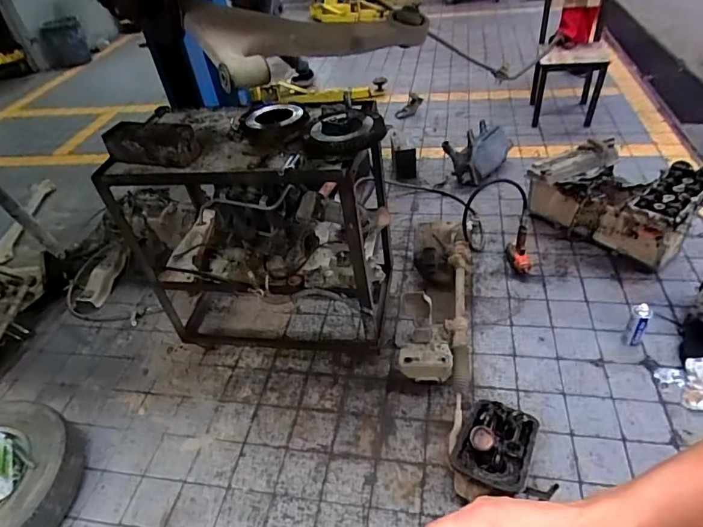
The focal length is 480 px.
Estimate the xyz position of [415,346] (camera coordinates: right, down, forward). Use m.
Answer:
(0.226, 0.294, 1.677)

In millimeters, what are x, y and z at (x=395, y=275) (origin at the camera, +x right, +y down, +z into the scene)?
(215, 58, 2340)

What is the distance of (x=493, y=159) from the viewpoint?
110.19 inches

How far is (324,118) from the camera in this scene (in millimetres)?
1492

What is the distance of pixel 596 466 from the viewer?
4.774 feet

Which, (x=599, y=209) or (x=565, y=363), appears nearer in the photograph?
(x=565, y=363)

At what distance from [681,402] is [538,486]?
59.0 centimetres

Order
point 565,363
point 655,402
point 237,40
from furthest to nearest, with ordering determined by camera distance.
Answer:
point 565,363 → point 655,402 → point 237,40

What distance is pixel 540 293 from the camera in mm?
2044

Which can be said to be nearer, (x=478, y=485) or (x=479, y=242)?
(x=478, y=485)

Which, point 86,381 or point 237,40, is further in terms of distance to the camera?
point 86,381

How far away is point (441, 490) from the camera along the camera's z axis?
145.9 centimetres

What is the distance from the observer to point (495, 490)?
129.1cm

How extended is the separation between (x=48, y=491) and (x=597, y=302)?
82.36 inches

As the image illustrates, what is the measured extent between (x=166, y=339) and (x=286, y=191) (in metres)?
1.003

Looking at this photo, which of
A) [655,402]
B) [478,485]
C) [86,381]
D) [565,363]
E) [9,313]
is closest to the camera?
[478,485]

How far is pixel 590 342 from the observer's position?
1828 mm

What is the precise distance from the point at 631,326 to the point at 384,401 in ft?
3.272

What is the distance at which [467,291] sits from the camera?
2.036 metres

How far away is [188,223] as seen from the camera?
2.320 m

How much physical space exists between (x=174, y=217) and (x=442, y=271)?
1.309m

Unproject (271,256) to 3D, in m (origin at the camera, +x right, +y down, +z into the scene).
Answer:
(-0.289, -0.025, 1.710)

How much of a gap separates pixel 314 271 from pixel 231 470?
2.386 ft
